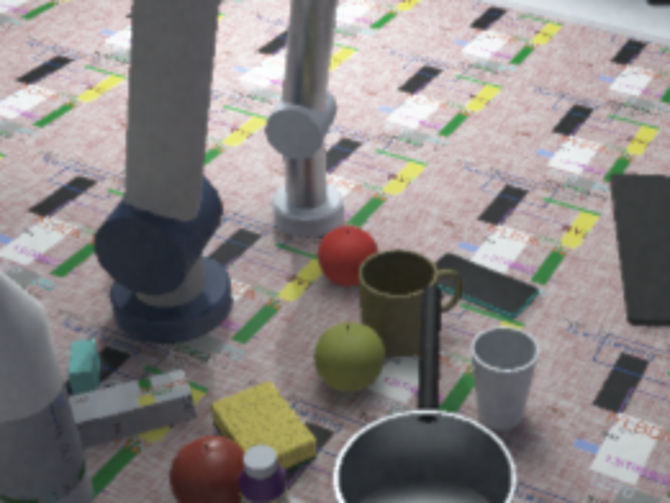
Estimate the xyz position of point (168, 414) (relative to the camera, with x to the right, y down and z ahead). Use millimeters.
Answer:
(-177, 176, 1224)

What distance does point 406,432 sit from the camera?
1111 mm

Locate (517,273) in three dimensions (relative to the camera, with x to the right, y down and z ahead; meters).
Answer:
(0.236, 0.028, 1.429)

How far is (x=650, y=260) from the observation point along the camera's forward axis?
1.420 meters

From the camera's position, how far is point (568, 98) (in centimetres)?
179.7

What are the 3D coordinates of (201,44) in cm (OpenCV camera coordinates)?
(-12.8, -20.3, 114.3)

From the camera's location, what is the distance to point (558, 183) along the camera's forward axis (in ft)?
5.237

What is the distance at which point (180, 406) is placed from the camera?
1224 millimetres

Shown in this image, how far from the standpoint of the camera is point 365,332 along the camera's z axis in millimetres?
1239

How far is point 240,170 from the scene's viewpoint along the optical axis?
5.405 feet

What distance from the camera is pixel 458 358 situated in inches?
51.26

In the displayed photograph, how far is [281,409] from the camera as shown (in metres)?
1.204

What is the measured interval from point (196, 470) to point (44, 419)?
14.6 centimetres
